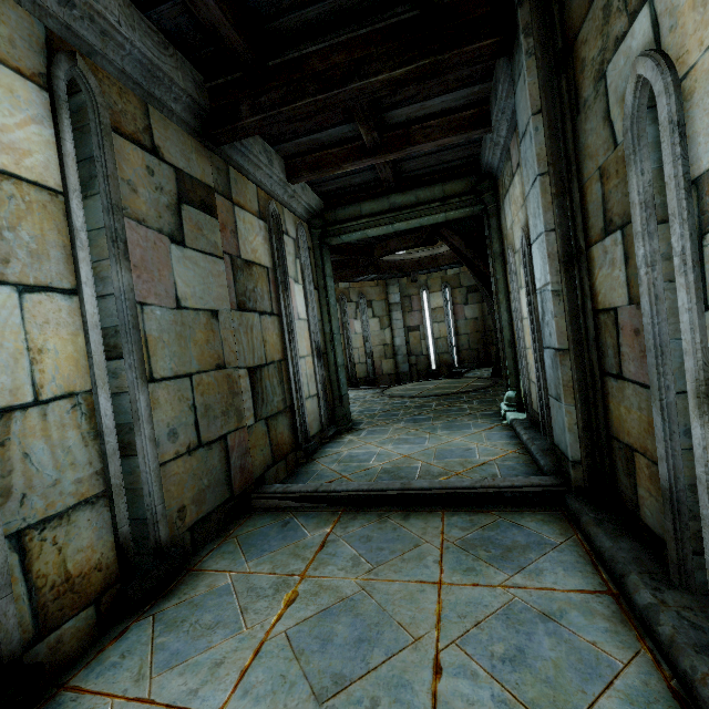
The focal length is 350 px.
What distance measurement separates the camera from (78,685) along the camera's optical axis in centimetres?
183

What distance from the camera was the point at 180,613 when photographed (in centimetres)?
226

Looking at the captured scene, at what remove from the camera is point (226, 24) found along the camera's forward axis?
2770mm

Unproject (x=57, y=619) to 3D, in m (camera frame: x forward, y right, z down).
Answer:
(1.93, -1.62, 1.45)

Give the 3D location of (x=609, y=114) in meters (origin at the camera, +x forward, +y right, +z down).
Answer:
(1.98, 1.43, -1.34)

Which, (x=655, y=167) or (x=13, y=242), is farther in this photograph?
(x=13, y=242)

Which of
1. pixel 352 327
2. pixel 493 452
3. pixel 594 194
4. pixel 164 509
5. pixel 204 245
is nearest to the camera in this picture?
pixel 594 194

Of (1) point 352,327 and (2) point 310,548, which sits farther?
(1) point 352,327

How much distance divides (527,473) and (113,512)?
3.65 metres

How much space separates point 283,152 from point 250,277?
6.81 ft

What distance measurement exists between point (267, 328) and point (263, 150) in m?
2.33

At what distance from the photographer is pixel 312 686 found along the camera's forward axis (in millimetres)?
1655

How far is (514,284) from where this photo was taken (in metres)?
5.00

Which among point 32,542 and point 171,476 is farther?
point 171,476

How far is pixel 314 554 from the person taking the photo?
2725 mm

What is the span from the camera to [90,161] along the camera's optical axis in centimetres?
249

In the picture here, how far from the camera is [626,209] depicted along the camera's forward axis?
1.93 meters

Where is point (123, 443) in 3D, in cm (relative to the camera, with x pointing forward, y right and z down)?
(256, -167, 64)

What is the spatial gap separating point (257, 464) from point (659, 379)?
11.8 feet

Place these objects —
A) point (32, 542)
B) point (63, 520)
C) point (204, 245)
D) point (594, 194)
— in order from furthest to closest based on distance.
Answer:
point (204, 245), point (594, 194), point (63, 520), point (32, 542)

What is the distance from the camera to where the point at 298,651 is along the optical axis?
6.09 ft

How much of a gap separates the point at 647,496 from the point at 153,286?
12.1 ft

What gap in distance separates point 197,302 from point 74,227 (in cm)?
117
